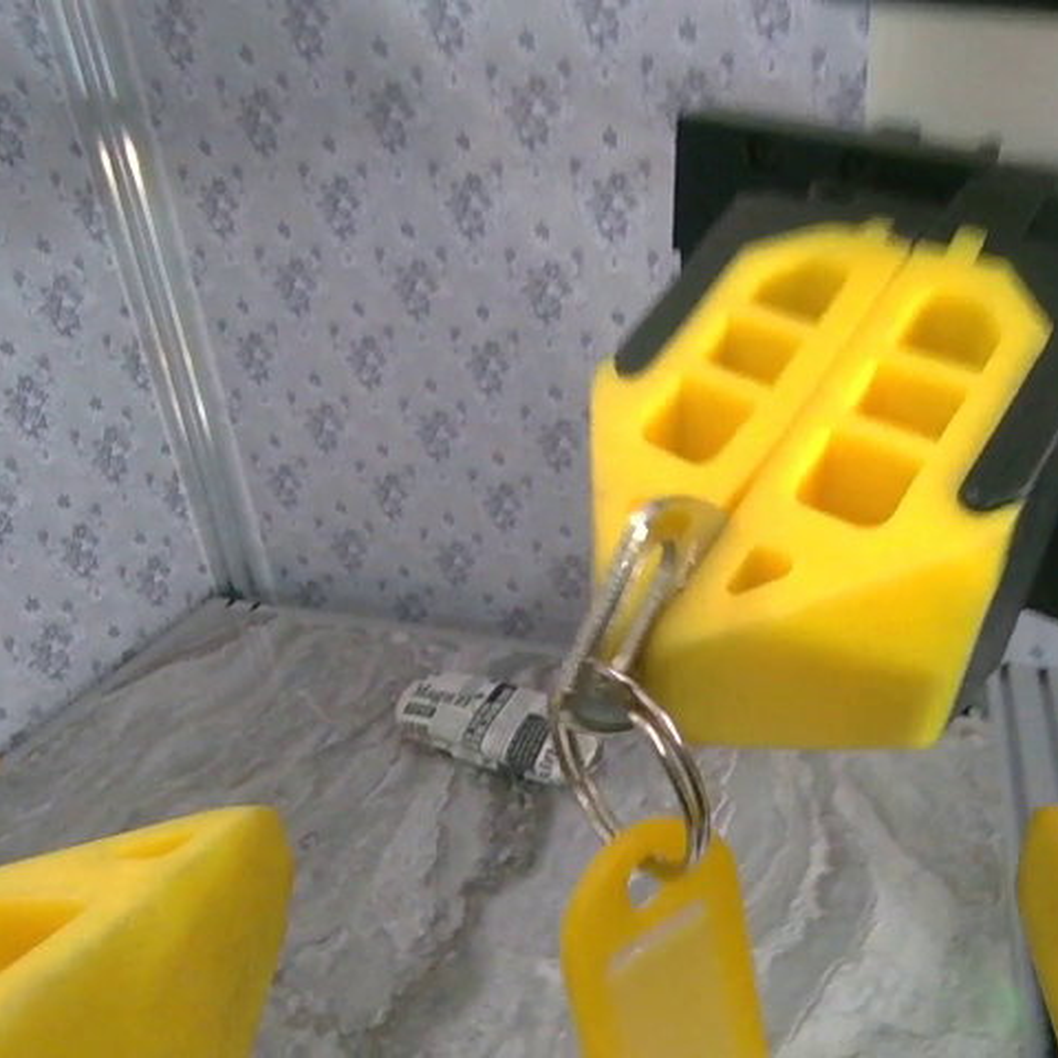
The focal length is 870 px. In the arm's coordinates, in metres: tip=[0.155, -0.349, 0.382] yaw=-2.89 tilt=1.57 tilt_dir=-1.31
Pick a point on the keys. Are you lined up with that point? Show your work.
Keys: pixel (635, 591)
Going straight down, the gripper lands at: (653, 855)
Gap right in the image ≈ 0.000 m
Gap up in the image ≈ 0.004 m
Image right, in the arm's axes = (cos(yaw), sin(yaw)) = (cos(-2.89), sin(-2.89)) = (-0.969, -0.249)
Image up, in the arm's axes = (-sin(yaw), cos(yaw)) = (0.249, -0.969)
Move = gap right · image right + gap up · image up = 0.000 · (-0.969, -0.249) + 0.004 · (0.249, -0.969) = (0.001, -0.004) m
Target = tip + move = (0.155, -0.349) + (0.001, -0.004) = (0.156, -0.353) m
Length of the move = √(0.001² + (-0.004)²) = 0.004 m
Lined up (within 0.02 m)? 0.004 < 0.02, so yes
